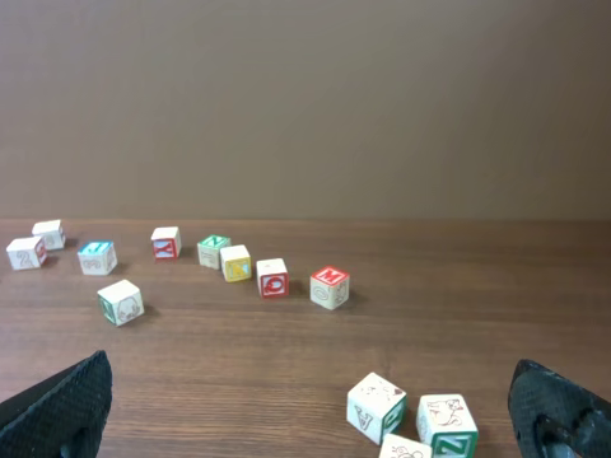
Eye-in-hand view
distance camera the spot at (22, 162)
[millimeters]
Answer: 615 mm
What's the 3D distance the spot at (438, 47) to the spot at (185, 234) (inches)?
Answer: 16.9 in
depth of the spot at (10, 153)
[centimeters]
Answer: 60.9 cm
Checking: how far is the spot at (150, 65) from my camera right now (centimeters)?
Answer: 55.3 cm
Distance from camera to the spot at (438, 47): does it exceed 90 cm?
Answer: no
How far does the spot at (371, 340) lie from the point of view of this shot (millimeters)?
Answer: 388 mm
